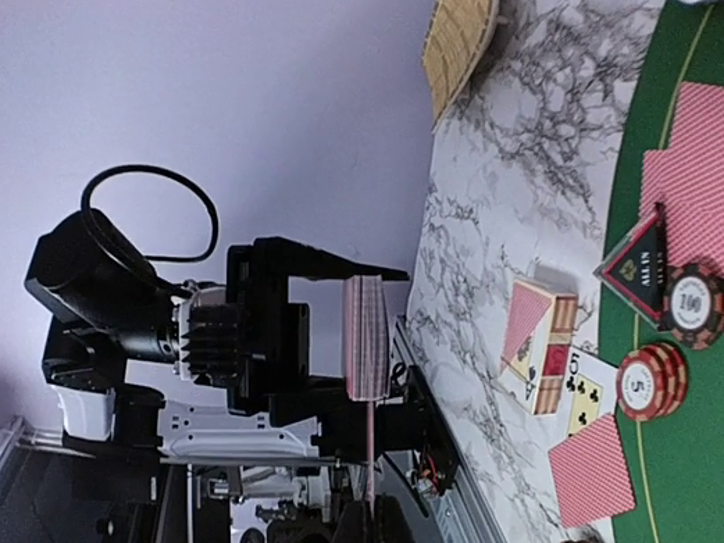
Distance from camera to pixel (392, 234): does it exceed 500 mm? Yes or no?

yes

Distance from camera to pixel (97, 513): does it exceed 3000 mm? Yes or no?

yes

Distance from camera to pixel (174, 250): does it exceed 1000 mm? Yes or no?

no

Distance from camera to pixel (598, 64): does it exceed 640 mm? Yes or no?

no

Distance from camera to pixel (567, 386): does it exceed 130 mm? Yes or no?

yes

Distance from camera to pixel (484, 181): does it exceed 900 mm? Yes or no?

no

